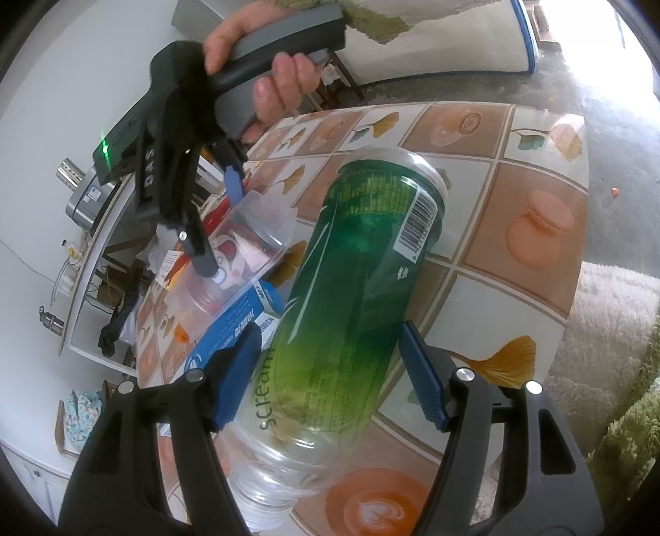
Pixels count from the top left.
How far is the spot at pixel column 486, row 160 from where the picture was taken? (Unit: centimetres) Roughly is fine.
It's 16 centimetres away.
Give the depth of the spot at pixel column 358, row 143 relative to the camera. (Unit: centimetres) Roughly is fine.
Roughly 28 centimetres.
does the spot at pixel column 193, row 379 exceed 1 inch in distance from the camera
yes
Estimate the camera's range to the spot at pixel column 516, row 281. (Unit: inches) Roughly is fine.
The camera is 5 inches from the spot at pixel column 516, row 281.
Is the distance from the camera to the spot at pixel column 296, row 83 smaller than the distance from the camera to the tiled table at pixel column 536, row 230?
no
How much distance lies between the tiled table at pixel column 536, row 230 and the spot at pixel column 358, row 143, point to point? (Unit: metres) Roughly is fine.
0.22 metres
